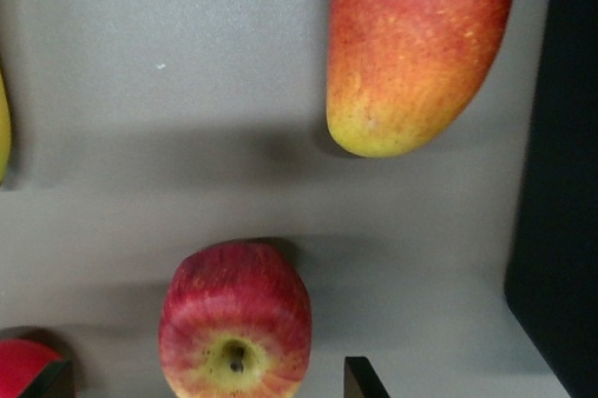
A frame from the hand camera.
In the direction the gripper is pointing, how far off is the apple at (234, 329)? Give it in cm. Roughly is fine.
1 cm
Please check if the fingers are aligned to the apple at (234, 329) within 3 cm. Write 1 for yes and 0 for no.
1
